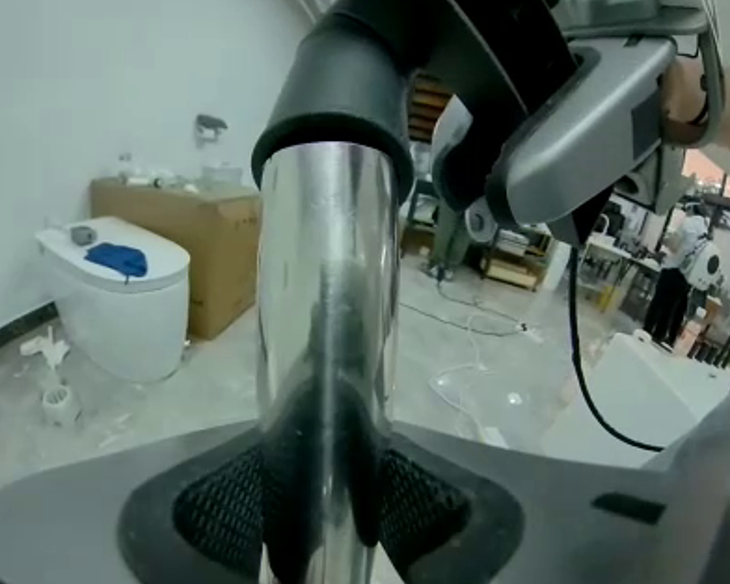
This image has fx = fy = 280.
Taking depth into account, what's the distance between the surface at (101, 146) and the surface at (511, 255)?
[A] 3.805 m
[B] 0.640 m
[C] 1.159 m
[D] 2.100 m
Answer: A
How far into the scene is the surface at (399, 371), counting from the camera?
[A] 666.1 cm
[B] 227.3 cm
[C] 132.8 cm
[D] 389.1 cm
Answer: C
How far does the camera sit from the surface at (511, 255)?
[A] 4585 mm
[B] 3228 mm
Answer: B
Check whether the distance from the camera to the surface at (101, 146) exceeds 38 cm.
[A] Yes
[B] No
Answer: A
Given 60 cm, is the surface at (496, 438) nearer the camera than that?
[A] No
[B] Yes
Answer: A
